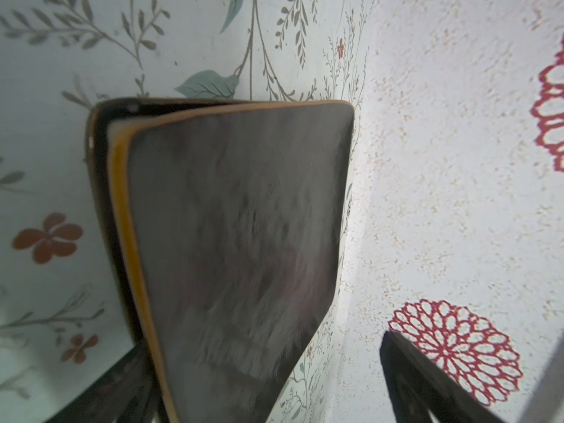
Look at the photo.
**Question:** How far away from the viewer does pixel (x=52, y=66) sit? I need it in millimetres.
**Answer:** Around 72 mm

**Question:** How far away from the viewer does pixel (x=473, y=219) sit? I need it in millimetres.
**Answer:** Around 323 mm

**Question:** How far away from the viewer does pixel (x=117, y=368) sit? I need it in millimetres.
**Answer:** Around 71 mm

